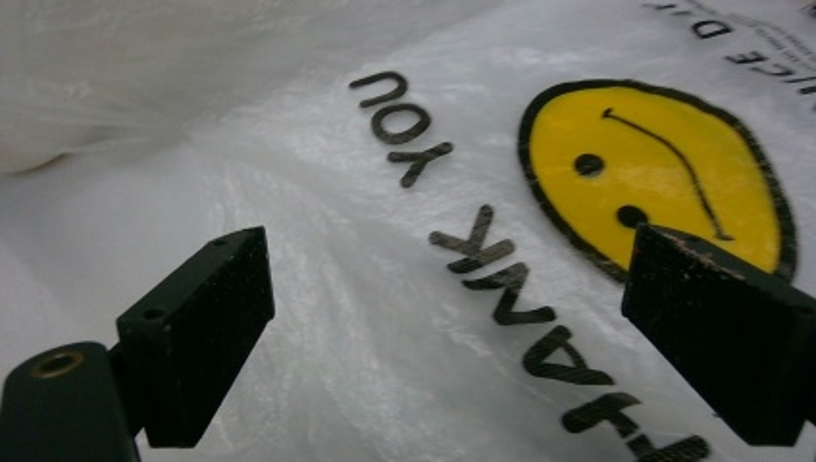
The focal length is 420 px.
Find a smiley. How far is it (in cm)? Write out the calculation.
Location: (655, 174)
Endpoints: (528, 179), (776, 179)
Apparent span = 776 − 528 = 248 px
True span ≈ 10.3 cm
Depth = focal length × true span ÷ apparent span = 420 × 10.3 ÷ 248 = 17.4 cm
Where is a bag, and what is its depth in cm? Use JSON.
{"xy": [385, 318], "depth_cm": 15.2}
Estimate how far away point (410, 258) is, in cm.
16.6
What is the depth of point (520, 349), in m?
0.142
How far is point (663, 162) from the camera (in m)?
0.185
